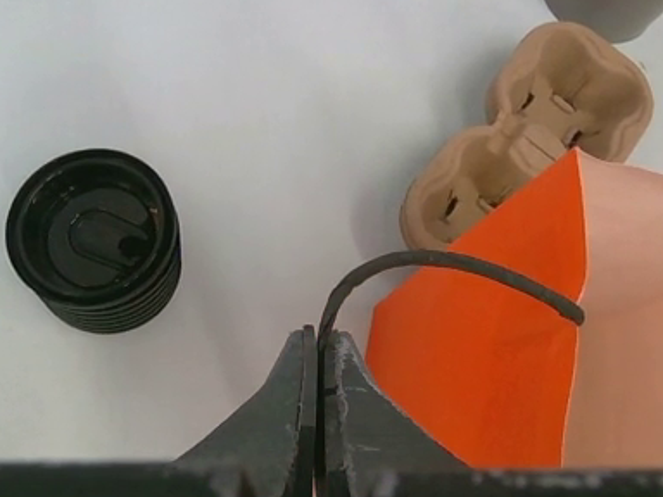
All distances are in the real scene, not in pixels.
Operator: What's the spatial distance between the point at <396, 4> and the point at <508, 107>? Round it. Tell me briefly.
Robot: Best guess: 14 cm.
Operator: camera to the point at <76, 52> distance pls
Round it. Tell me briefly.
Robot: 48 cm.
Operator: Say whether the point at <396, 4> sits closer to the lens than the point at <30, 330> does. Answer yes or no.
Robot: no
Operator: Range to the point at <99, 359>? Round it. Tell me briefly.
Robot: Somewhere near 43 cm.
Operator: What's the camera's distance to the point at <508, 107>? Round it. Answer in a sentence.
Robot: The depth is 45 cm.
